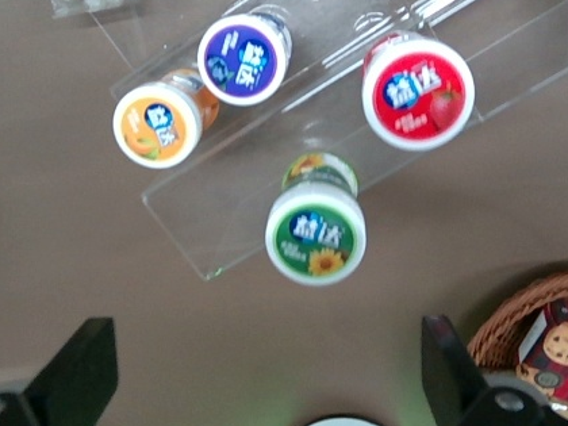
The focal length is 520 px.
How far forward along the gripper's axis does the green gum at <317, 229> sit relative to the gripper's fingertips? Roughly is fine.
0.12 m ahead.
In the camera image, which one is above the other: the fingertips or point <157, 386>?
In the camera image, the fingertips are above point <157, 386>.
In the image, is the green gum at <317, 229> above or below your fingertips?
In the image, the green gum at <317, 229> is above the fingertips.
